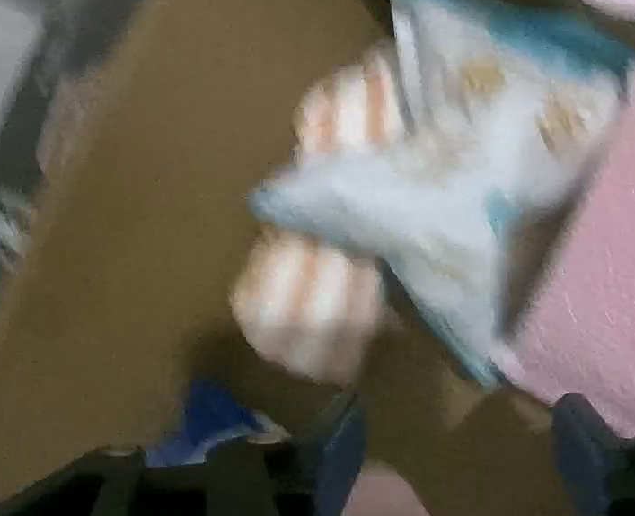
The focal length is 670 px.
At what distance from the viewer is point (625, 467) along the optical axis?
8.9 centimetres

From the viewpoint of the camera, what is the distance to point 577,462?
0.334ft

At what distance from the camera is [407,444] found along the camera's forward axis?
0.22m

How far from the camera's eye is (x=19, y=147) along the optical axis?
1.659 feet

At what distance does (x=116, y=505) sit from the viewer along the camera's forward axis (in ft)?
0.26
